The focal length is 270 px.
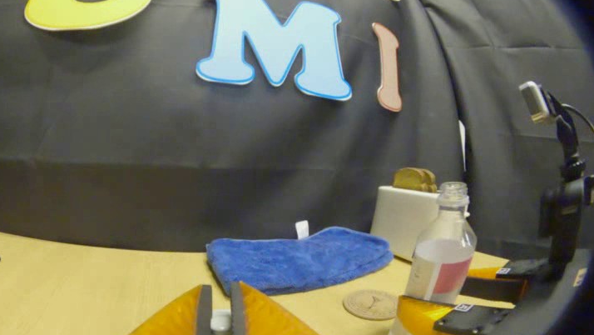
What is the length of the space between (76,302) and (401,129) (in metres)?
0.857

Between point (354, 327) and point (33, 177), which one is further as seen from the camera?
point (33, 177)

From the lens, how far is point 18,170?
28.8 centimetres

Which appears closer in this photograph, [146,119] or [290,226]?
[146,119]

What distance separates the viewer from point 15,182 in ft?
0.937

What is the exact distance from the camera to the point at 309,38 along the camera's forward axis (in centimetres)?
59.0

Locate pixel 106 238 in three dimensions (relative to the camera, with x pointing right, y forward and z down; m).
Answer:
(-0.357, 0.396, 0.161)

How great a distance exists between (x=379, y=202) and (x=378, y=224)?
0.212 ft

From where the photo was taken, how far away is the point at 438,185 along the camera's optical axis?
851mm

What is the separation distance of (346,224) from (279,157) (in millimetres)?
270

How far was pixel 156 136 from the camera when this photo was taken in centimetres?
43.2

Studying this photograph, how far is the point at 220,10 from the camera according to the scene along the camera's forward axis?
492mm

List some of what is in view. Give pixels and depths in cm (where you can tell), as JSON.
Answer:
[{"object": "pale lid knob", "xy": [220, 327]}, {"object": "bottle", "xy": [440, 263]}, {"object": "round brown coaster", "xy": [372, 304], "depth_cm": 34.1}]

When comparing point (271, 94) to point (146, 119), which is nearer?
point (146, 119)

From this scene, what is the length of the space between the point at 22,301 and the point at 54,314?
56mm

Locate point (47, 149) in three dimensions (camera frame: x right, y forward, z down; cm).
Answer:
(-44.1, 32.2, -4.1)

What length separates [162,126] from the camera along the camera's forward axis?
17.21 inches

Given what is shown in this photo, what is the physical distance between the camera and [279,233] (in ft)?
1.872
